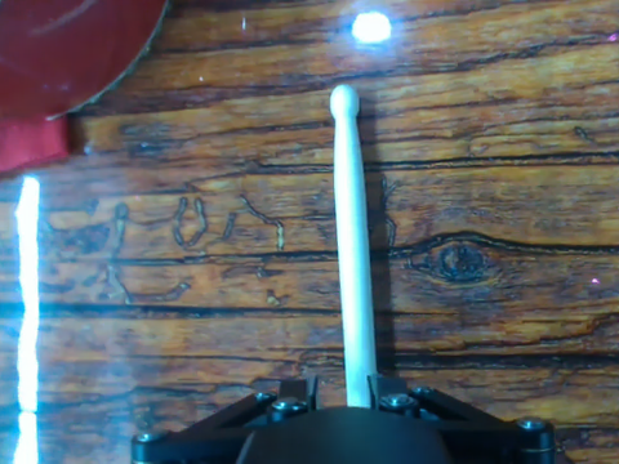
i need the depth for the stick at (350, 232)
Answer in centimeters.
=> About 26.4 cm
